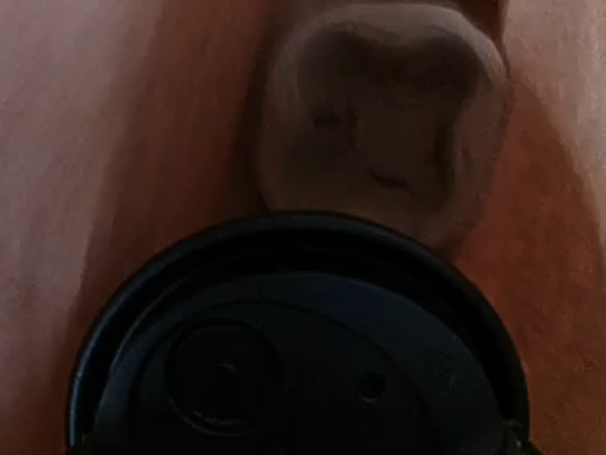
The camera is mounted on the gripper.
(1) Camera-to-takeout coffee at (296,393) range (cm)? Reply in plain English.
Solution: I'd say 8 centimetres.
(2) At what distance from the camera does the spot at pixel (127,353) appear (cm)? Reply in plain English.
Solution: I'd say 8 centimetres.
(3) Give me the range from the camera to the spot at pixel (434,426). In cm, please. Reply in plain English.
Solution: I'd say 8 centimetres.
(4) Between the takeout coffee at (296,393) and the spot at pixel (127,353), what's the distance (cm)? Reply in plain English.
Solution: I get 3 centimetres.
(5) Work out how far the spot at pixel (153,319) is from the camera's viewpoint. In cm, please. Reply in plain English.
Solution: Somewhere near 9 centimetres.
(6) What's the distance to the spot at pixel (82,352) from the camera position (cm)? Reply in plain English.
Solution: I'd say 9 centimetres.
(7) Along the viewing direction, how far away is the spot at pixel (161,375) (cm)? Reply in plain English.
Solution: Approximately 8 centimetres.
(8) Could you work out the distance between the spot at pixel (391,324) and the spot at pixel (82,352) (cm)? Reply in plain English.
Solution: About 5 centimetres.
